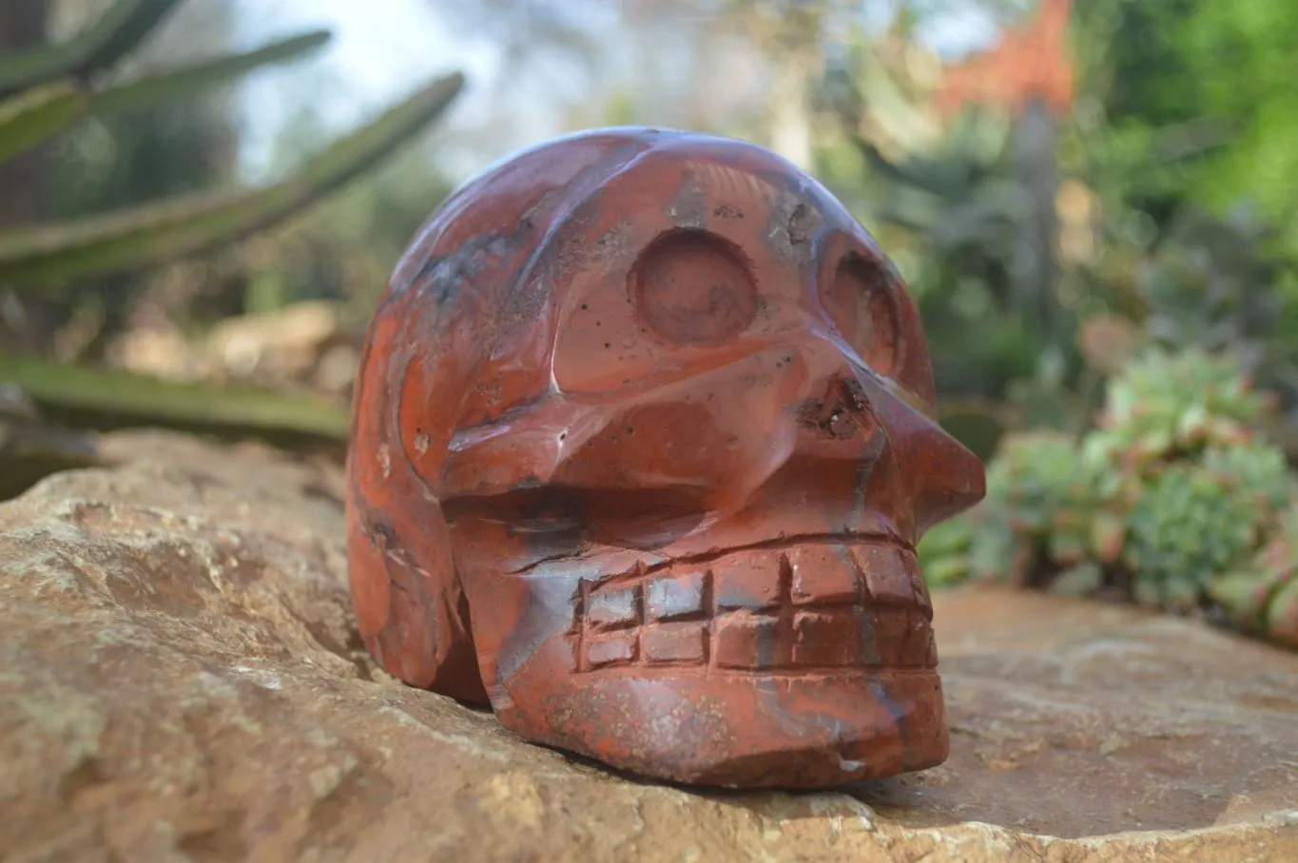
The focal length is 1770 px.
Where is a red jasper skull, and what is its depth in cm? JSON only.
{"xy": [658, 466], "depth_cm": 26.6}
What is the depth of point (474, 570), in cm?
27.8
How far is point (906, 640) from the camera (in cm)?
27.3
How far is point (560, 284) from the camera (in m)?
0.274
